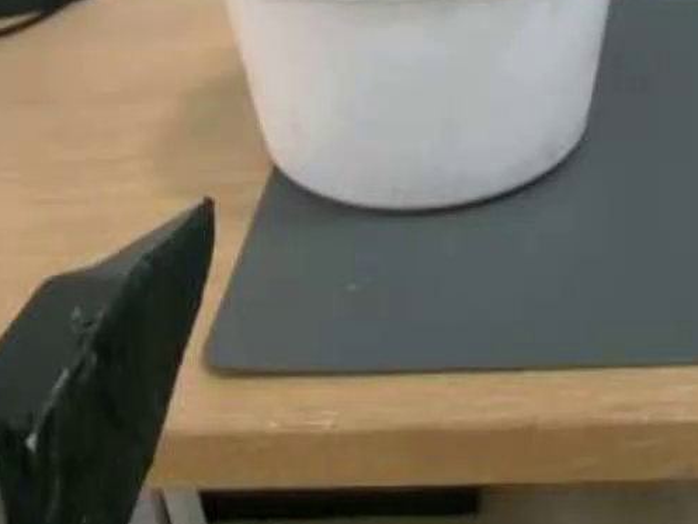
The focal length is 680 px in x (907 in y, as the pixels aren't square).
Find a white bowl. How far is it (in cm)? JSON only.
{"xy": [416, 11], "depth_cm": 28.6}
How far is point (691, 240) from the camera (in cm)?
32.2
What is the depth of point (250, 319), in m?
0.304
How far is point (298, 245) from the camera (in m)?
0.340
